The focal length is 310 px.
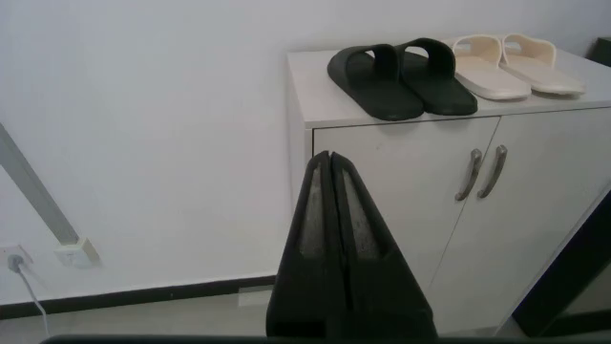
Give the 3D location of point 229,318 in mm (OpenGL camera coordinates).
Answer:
(-205, -398, -857)

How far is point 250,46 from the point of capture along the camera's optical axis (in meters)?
0.53

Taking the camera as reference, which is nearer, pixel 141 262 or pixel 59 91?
pixel 59 91

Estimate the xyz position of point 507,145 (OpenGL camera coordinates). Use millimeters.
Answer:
(261, 37, -395)

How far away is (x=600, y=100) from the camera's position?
37.9 cm

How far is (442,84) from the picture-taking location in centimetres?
37.8

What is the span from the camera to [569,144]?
40.9 centimetres

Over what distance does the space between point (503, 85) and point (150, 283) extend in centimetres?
90.2

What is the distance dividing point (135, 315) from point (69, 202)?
390 millimetres

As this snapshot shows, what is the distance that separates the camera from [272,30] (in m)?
0.52

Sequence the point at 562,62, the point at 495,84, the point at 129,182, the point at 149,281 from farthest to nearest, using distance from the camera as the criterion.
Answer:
the point at 149,281
the point at 129,182
the point at 562,62
the point at 495,84

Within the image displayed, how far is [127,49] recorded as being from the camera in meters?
0.50

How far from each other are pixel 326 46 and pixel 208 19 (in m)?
0.20

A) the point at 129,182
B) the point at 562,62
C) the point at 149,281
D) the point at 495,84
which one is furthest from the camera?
the point at 149,281

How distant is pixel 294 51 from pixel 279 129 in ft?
0.49

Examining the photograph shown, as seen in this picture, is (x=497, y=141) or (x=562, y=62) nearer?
(x=497, y=141)

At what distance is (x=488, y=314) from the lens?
0.69m

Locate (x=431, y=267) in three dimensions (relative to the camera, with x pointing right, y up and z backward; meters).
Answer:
(0.225, -0.163, -0.548)

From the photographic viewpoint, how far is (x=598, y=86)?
1.363 feet

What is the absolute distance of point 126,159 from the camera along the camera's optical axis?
610 millimetres

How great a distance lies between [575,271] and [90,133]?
1011 millimetres

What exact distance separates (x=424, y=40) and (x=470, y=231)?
11.89 inches

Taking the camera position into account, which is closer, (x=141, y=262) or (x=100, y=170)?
(x=100, y=170)
